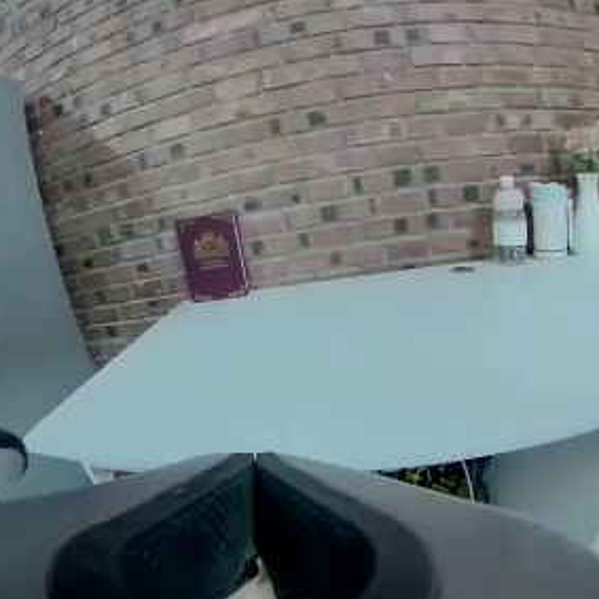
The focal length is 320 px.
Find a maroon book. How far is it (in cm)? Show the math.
Pixel: (210, 257)
Endpoints: (183, 262), (242, 252)
Size in the image = sqrt((242 - 183)^2 + (262 - 252)^2) = 60 px
Real size ≈ 15.7 cm
Depth = focal length * real size / size in the image = 320 * 15.7 / 60 = 83.7 cm
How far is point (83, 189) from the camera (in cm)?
84.7
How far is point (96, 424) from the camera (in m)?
0.38
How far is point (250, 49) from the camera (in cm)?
67.6
